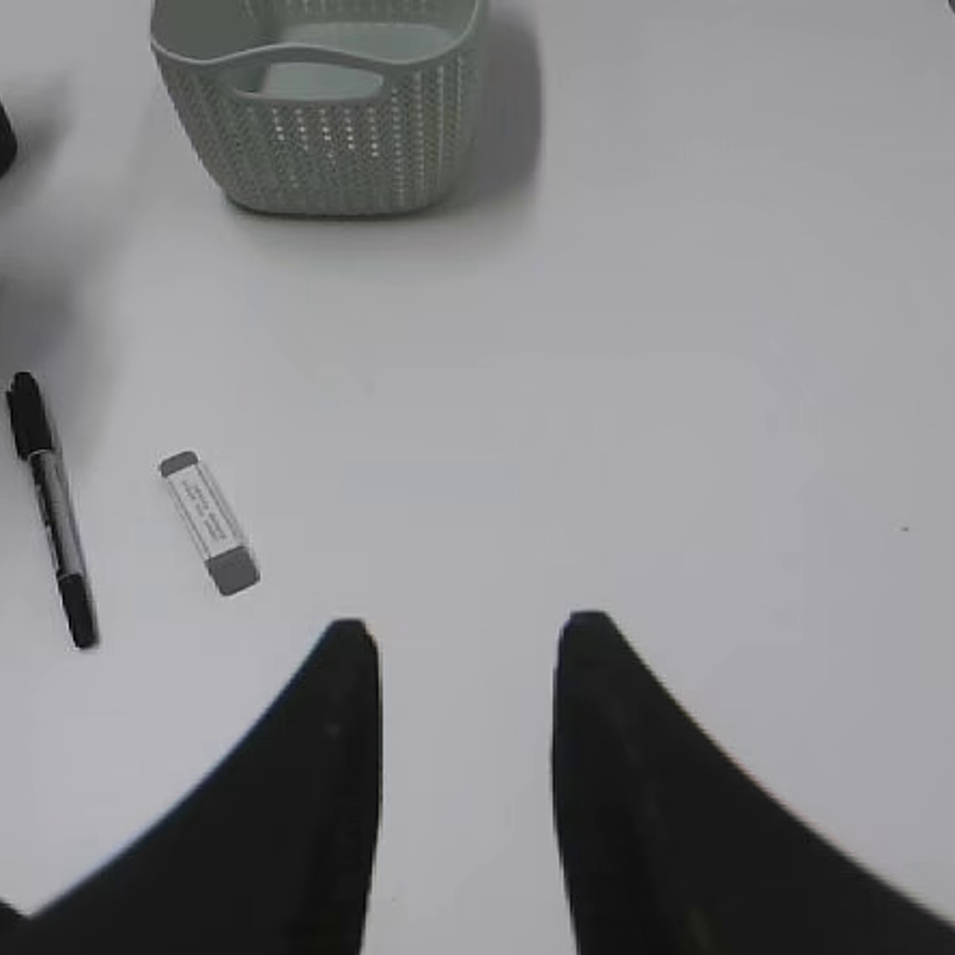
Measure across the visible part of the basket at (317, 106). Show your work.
Physical size: about 13.3 cm
Opposite edges: (177, 107), (476, 107)
Size in the image = 476 - 177 = 299 px
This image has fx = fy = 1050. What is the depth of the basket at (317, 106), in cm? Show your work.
Distance = focal length * physical size / size in the image = 1050 * 13.3 / 299 = 46.7 cm
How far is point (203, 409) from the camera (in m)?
0.440
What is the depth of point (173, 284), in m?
0.486
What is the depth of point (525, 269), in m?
0.486
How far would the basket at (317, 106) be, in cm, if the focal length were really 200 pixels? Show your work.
Distance = focal length * physical size / size in the image = 200 * 13.3 / 299 = 8.9 cm
